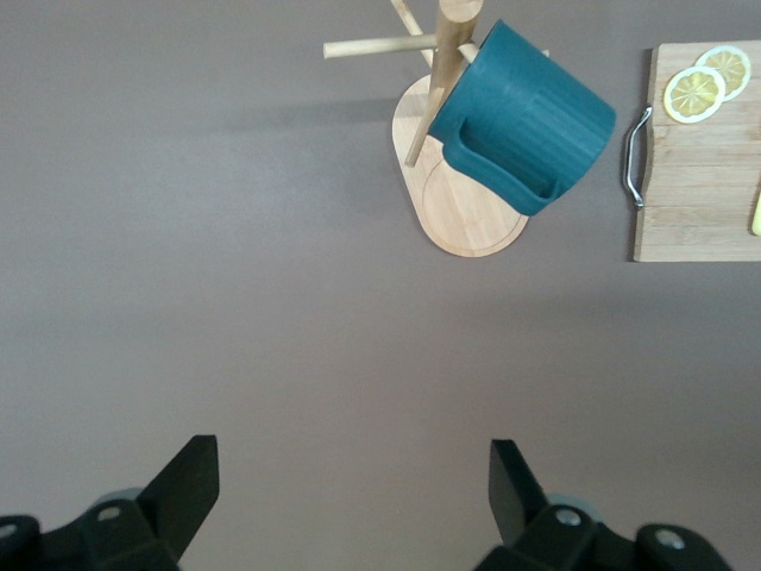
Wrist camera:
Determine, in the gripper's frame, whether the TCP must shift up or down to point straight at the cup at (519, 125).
up
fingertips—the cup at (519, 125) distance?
7.9 inches
